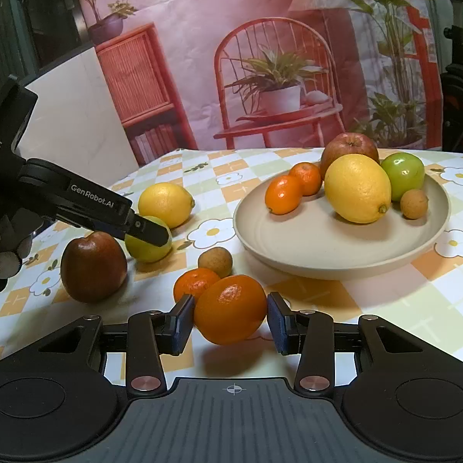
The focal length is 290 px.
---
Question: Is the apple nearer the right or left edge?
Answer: Right

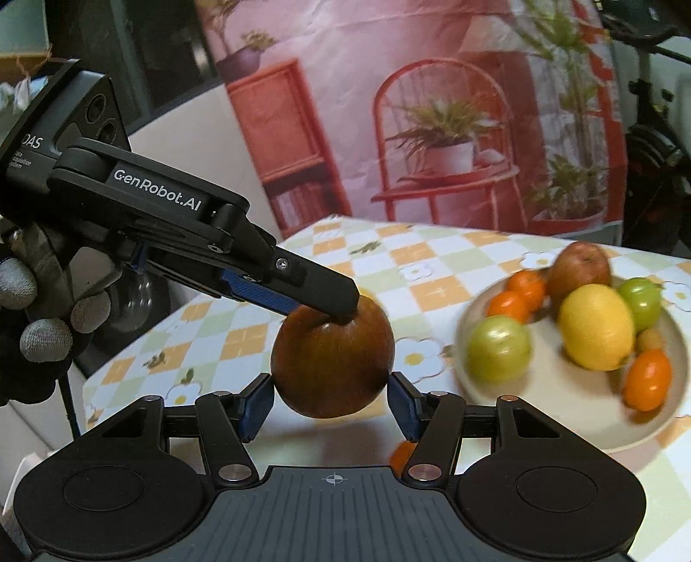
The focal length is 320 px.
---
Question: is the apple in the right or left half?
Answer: Right

